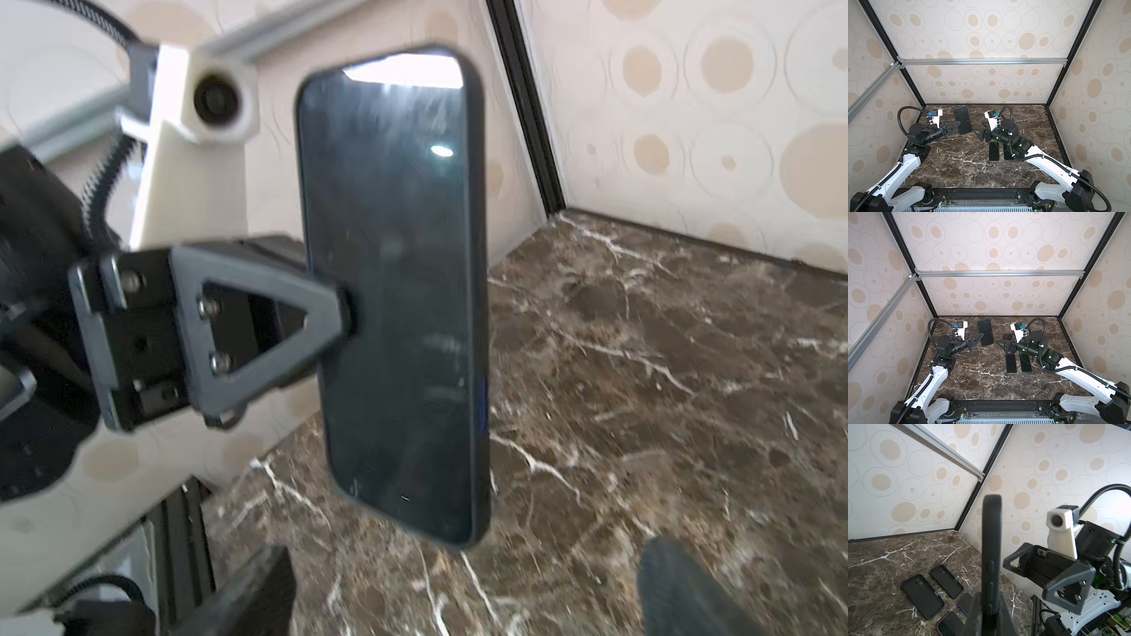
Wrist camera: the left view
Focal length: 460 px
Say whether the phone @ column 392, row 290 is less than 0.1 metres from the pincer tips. Yes
